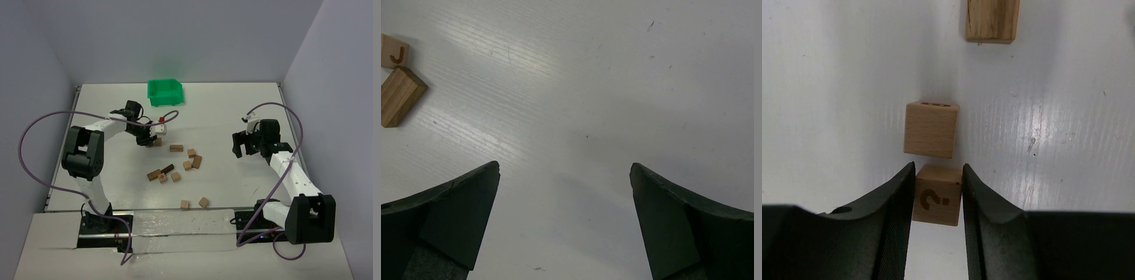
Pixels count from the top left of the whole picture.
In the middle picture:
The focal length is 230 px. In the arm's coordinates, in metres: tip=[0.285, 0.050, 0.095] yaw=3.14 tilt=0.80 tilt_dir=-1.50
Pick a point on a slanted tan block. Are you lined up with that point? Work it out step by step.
Slanted tan block: pixel (401, 96)
Going straight down, the gripper lands at: (574, 149)
Offset right in the picture ≈ -0.174 m
Offset up in the picture ≈ 0.055 m
Picture right, in the arm's axes = (cos(yaw), sin(yaw)) = (cos(3.14), sin(3.14)) = (-1.000, 0.002)
Picture up, in the arm's axes = (-sin(yaw), cos(yaw)) = (-0.002, -1.000)
Move = offset right × picture right + offset up × picture up = -0.174 × (-1.000, 0.002) + 0.055 × (-0.002, -1.000) = (0.174, -0.055) m
Goal = tip + move = (0.285, 0.050) + (0.174, -0.055) = (0.459, -0.005) m
Distance to move = √(0.174² + (-0.055)²) = 0.182 m
Lined up (within 0.02 m)? 0.182 ≥ 0.02, so no
